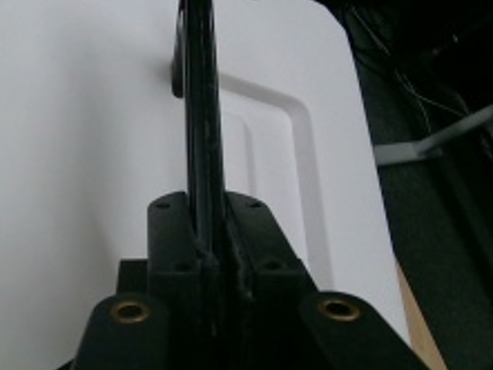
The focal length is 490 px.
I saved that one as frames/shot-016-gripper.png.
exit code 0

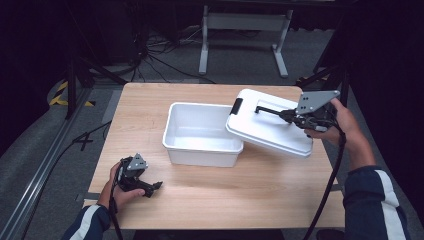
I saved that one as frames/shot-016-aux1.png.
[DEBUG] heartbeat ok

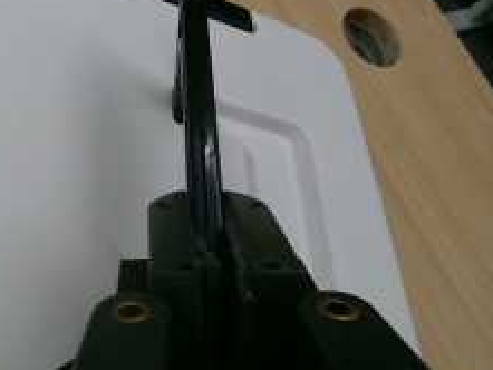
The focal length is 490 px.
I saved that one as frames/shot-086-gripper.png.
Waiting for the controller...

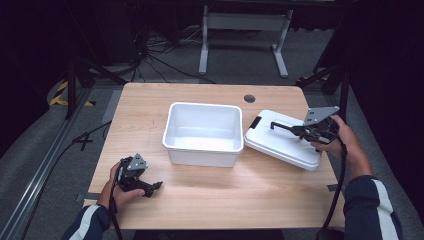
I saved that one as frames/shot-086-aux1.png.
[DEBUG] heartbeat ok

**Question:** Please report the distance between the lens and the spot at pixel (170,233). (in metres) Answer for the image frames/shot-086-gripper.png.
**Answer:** 0.09 meters

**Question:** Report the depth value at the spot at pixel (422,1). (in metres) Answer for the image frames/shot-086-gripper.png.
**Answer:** 0.41 meters

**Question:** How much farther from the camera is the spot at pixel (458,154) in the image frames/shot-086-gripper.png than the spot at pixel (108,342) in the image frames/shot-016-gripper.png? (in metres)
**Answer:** 0.30 meters

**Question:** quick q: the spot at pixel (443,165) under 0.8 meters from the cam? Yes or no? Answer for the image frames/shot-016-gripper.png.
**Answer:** no

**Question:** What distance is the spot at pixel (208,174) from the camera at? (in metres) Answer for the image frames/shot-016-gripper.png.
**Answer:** 0.11 meters

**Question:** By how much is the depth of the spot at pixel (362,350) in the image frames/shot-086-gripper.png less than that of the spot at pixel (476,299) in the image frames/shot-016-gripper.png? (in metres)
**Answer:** 1.63 meters

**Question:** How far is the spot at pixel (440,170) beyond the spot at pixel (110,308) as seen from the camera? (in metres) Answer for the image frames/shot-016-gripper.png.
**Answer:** 1.79 meters

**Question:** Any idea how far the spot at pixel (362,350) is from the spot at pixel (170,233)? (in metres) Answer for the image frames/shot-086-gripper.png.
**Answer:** 0.04 meters

